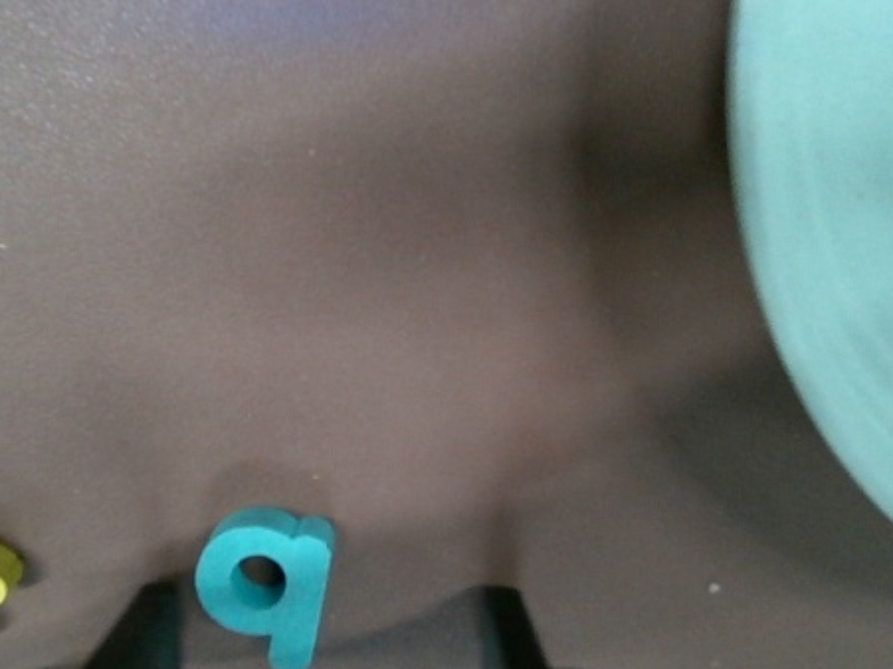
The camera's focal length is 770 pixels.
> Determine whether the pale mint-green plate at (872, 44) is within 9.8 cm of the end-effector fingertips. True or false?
False.
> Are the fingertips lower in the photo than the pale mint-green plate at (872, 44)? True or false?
True.
